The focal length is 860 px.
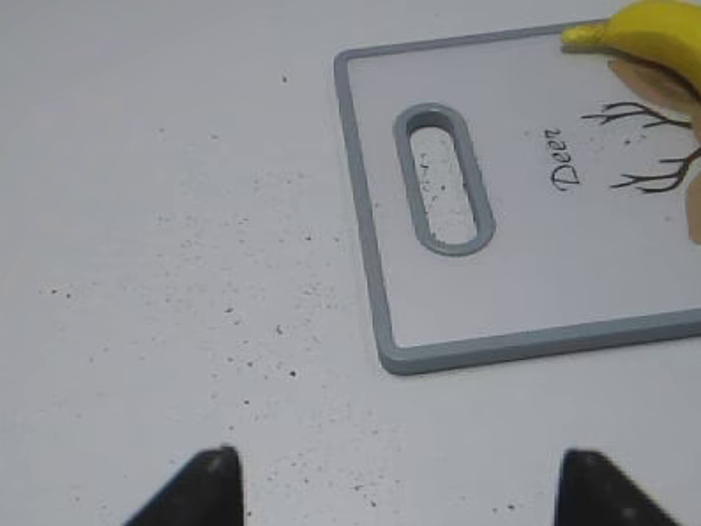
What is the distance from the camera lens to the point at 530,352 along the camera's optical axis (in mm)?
375

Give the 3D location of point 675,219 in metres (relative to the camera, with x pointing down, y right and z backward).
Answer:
(-0.021, 0.156, -0.413)

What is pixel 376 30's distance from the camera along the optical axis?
20.78 inches

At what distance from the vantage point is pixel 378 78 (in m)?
0.495

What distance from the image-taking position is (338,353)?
38.8 centimetres

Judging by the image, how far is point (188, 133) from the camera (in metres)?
0.483

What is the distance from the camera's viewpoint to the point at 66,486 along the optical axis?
1.171 ft

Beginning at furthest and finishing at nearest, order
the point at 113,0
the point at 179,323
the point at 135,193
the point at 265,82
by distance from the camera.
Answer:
the point at 113,0
the point at 265,82
the point at 135,193
the point at 179,323

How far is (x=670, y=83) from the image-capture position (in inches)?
18.58

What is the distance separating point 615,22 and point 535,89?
5.8 centimetres

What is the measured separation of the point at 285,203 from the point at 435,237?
0.081 meters

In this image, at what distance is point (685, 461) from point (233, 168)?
10.43 inches

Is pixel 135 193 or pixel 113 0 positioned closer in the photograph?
pixel 135 193

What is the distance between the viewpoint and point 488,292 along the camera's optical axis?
39.5cm

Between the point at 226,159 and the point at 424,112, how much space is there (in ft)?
0.361

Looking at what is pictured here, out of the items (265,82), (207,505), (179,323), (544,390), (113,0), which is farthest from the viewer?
(113,0)

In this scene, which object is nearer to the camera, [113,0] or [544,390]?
[544,390]

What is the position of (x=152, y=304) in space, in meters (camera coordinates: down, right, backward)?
(0.020, -0.093, -0.412)

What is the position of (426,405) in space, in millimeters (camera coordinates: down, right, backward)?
(61, 33, -368)

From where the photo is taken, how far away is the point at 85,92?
51.1 cm

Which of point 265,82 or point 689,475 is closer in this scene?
point 689,475

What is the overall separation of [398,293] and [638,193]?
13.2cm

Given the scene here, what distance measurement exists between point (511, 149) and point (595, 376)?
138mm
